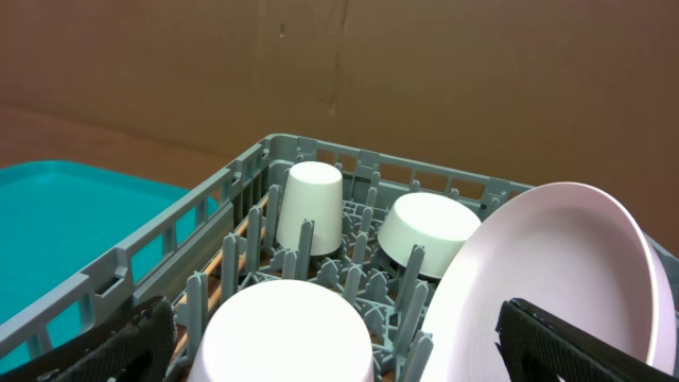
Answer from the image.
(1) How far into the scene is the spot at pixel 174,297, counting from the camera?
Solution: 30.5 cm
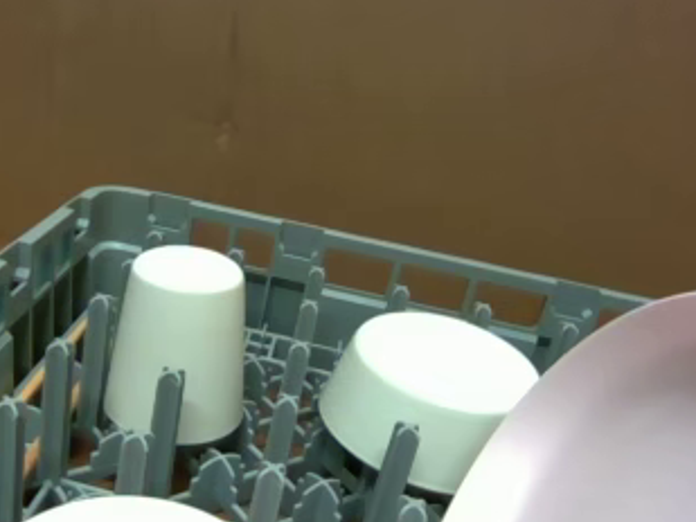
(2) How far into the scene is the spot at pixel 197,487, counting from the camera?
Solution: 34.3 cm
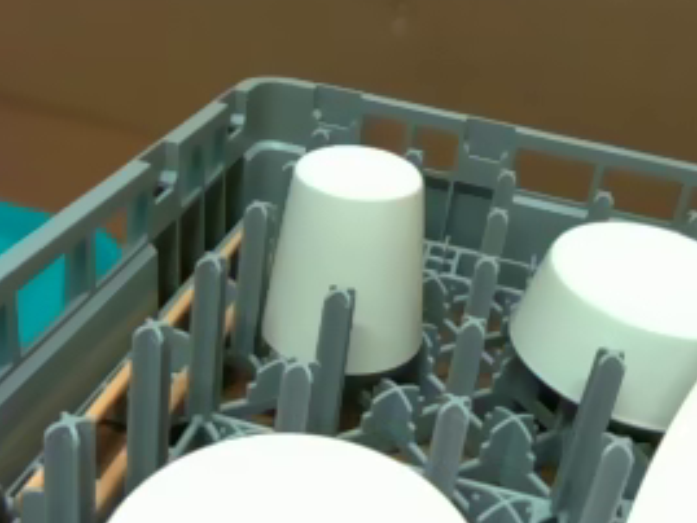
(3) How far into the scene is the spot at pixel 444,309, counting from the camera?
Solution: 45.6 cm
